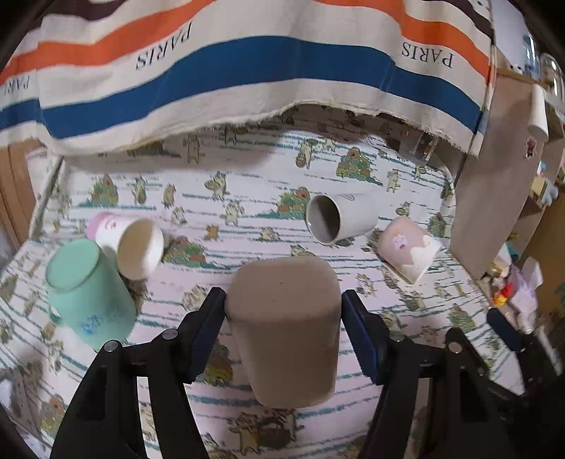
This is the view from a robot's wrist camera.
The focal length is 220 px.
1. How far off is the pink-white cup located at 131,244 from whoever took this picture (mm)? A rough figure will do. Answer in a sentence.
It's 222 millimetres away.
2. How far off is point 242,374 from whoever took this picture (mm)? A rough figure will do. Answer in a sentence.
It's 172 millimetres away.
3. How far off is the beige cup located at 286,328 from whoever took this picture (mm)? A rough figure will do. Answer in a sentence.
It's 100 millimetres away.
